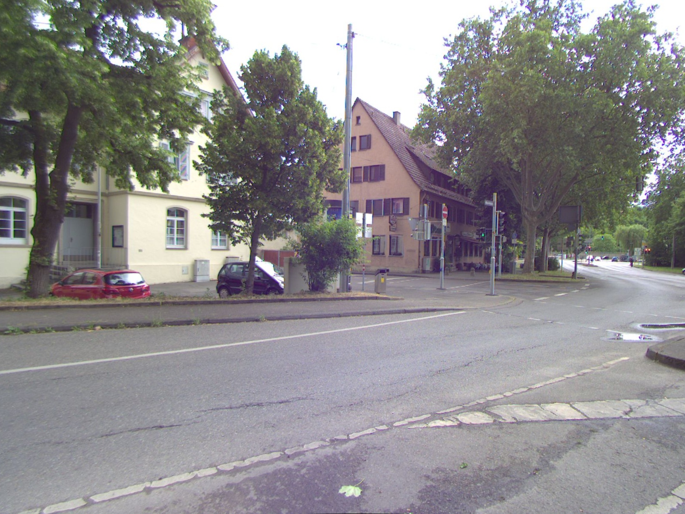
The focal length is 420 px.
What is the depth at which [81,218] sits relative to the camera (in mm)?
23154

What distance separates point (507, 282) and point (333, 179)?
49.6 ft

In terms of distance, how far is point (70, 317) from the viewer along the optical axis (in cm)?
822

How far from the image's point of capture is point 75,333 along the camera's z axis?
7.35 m

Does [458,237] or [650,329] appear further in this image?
[458,237]

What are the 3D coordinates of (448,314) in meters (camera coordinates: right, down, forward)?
(2.71, 1.41, 10.61)

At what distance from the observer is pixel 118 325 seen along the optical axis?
26.3 feet

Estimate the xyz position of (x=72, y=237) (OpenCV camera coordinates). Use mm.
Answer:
(-14206, -995, 22887)

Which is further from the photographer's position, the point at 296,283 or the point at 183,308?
the point at 296,283

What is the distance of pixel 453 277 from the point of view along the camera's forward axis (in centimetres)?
2694

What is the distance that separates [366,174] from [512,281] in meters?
16.2

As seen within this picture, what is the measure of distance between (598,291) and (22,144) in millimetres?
21895

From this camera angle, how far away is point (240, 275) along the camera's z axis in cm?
1287

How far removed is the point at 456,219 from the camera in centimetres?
4126

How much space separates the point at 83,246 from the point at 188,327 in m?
18.8

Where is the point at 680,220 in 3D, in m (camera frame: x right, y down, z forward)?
(51.43, -5.39, 62.04)

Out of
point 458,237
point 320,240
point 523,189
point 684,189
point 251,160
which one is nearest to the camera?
point 251,160

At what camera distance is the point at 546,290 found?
18.8 meters

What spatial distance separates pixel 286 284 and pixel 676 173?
8334 cm

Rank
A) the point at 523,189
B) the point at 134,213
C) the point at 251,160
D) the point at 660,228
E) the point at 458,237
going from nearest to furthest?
the point at 251,160
the point at 134,213
the point at 523,189
the point at 458,237
the point at 660,228

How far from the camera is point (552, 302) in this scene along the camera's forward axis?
45.9ft

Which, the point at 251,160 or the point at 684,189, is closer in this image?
the point at 251,160

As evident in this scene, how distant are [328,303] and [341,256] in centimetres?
227
